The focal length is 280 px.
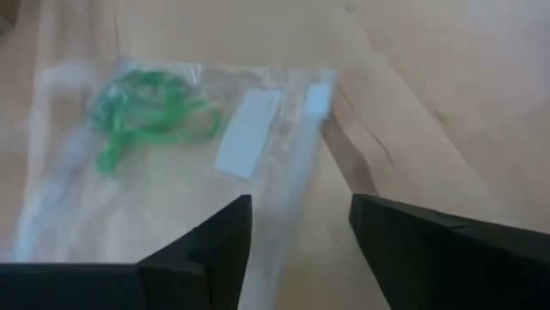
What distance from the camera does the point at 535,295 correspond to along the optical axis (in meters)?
0.04

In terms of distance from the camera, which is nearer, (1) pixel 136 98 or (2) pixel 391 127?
(2) pixel 391 127

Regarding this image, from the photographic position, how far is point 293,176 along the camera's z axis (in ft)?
0.41

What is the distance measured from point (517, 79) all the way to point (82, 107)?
0.809ft

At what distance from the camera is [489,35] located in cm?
12.4

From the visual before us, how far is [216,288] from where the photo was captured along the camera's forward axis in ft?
0.22

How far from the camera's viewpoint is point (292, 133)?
0.13 m

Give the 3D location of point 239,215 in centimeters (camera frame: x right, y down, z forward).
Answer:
(-1.1, 1.8, 8.5)

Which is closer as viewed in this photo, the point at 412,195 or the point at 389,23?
the point at 412,195

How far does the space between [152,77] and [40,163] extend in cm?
9.4

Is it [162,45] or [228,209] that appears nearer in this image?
[228,209]

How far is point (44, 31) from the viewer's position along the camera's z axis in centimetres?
24.9

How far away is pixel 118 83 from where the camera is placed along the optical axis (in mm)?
189

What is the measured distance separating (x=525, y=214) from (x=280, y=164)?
93 millimetres

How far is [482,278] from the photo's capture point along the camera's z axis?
0.143 feet

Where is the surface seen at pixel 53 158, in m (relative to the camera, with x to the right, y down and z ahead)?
(-0.146, 0.001, 0.180)

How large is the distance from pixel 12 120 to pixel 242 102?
0.635 feet

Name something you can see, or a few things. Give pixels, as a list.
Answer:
- green bands (147, 116)
